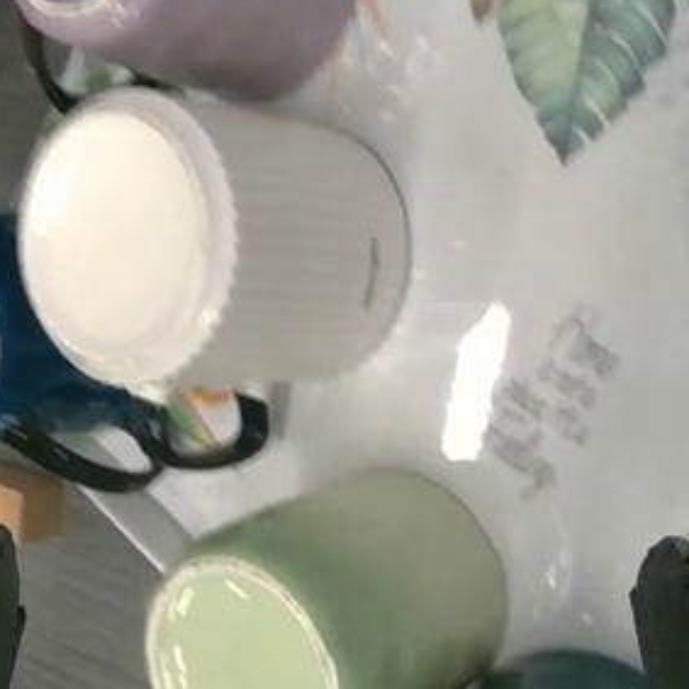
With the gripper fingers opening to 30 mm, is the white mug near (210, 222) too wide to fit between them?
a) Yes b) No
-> a) Yes
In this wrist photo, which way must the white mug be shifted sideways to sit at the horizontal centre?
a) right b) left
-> a) right
